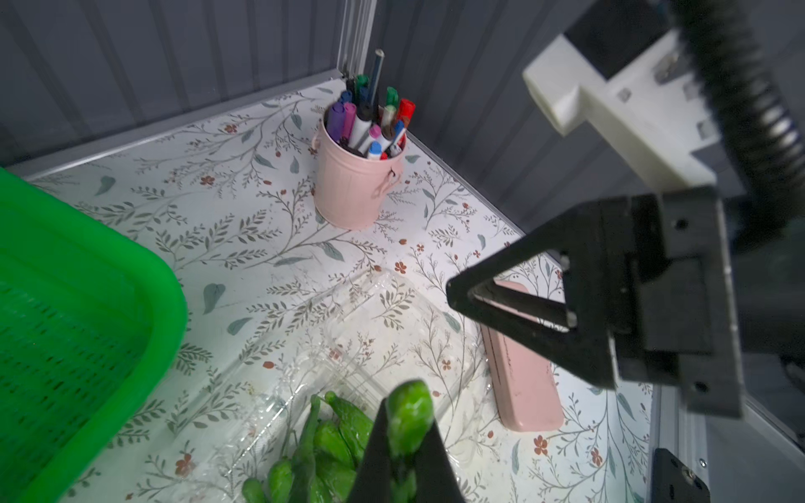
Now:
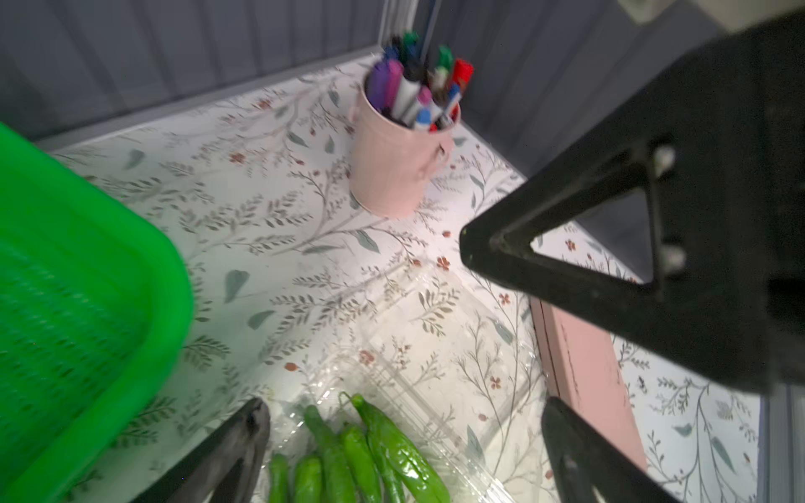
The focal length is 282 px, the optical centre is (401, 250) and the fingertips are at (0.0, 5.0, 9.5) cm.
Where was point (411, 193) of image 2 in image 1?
[370, 208]
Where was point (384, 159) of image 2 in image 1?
[344, 182]
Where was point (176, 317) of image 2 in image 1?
[172, 330]
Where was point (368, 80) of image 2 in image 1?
[327, 116]
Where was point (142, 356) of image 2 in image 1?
[142, 365]
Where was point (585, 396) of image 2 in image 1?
[516, 368]
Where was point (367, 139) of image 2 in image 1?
[328, 165]
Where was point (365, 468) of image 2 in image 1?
[341, 452]
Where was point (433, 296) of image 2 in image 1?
[392, 296]
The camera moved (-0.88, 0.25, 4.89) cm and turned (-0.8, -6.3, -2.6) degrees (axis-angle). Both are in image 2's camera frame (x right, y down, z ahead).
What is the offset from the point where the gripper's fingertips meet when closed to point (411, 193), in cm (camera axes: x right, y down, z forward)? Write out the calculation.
Match in image 1: (370, 208)
Lens distortion: small, but non-square pixels can throw off triangulation
Depth ≈ 30.4 cm
Right of the camera ≈ 1.1 cm
Down from the camera ≈ -5.8 cm
Offset = (right, down, depth) - fingertips = (1.1, -5.8, 30.4) - (0.0, 5.0, 9.5) = (1.1, -10.8, 20.9) cm
Between the fingers? no
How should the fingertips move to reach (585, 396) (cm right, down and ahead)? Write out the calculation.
Match in image 1: (516, 368)
Lens distortion: small
With the camera's turn undone = (516, 368) rotated by (0.8, 6.3, 2.6) degrees = (547, 375)
Disparity in x = 547 - 585 = -38 px
Pixels from centre = 547 - 401 = 146 px
Depth = (focal length × move right - pixels from centre × move ahead) / disparity = (282 × (-0.88) - 146 × 4.89) / (-38) = (-248.16 - 713.94) / (-38) = -962.1 / (-38) = 25.3 cm
Right of the camera ≈ 16.5 cm
Down from the camera ≈ 12.3 cm
Offset = (right, down, depth) - fingertips = (16.5, 12.3, 25.3) - (0.0, 5.0, 9.5) = (16.5, 7.3, 15.8) cm
Between the fingers? no
